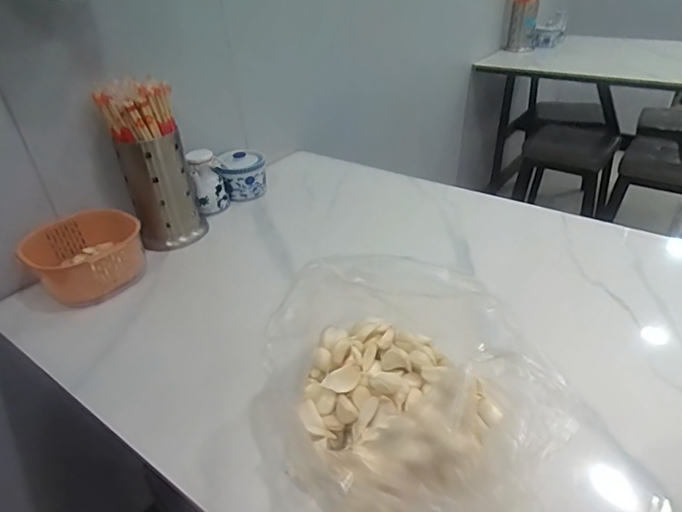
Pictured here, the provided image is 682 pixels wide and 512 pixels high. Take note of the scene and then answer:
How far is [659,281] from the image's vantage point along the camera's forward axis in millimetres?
638

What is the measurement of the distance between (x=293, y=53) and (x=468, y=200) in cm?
50.7

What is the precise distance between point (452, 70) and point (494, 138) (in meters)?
0.451

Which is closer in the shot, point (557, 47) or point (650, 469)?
point (650, 469)

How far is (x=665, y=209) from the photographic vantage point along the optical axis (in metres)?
2.279

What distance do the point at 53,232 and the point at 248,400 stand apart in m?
0.427

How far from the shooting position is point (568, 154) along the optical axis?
6.308 ft

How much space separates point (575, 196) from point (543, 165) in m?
0.366

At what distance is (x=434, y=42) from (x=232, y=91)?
0.810 metres

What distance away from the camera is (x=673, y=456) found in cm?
42.0

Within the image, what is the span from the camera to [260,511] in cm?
40.8

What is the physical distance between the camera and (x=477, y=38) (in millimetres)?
1595

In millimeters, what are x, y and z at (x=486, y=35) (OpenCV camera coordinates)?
(518, -783, 1648)

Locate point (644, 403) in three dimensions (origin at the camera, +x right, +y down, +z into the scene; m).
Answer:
(0.305, 0.148, 0.466)

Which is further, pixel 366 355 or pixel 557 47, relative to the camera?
pixel 557 47

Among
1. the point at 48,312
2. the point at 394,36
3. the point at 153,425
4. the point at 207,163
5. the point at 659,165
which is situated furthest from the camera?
the point at 659,165

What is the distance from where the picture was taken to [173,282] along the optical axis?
0.714 m

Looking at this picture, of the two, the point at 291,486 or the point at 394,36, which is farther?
the point at 394,36

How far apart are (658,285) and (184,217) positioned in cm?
70.8

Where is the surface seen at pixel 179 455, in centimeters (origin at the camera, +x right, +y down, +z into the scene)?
(-15.7, 19.4, 45.0)

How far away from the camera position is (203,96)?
2.761ft

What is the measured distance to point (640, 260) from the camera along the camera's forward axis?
684 mm

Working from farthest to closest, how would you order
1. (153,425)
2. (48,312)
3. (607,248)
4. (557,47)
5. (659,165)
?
(557,47) > (659,165) > (607,248) > (48,312) > (153,425)
